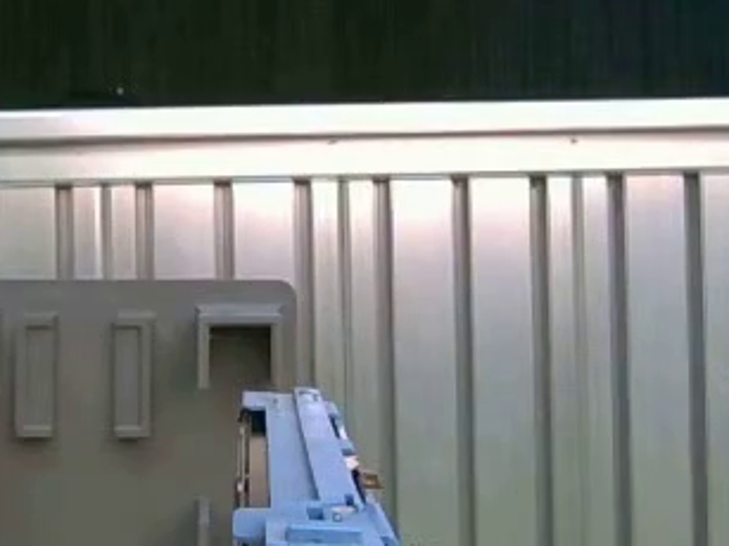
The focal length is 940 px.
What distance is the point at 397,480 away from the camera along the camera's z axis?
18.98 inches

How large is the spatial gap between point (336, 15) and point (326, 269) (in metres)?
0.886

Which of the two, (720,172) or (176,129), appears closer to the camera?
(176,129)

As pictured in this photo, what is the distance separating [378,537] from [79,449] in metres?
0.337

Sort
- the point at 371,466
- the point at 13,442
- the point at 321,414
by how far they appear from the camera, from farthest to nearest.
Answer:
the point at 371,466 → the point at 13,442 → the point at 321,414

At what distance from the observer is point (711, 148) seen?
0.497 metres

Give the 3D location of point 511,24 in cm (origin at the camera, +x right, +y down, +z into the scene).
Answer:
(20.3, -34.6, 132.4)

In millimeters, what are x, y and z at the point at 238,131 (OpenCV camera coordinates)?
(-63, -70, 463)

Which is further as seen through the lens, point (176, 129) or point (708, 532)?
point (708, 532)

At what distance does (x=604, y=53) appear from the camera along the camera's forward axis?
134.6 cm

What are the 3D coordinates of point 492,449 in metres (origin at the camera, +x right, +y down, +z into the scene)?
(0.063, 0.088, 0.488)

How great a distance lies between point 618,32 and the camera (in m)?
1.349

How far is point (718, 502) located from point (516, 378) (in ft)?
0.398

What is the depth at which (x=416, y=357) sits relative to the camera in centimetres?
48.1

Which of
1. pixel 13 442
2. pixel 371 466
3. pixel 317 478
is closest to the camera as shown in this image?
pixel 317 478

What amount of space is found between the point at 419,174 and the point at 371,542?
0.346 metres

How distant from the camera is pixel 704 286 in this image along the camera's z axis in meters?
0.500

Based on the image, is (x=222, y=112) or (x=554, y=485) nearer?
(x=222, y=112)

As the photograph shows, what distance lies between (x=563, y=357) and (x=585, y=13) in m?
0.964

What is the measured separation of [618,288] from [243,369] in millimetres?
195

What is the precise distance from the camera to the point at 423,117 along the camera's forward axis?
475mm

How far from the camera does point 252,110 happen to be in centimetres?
46.3

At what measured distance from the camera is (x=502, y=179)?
48.3 centimetres
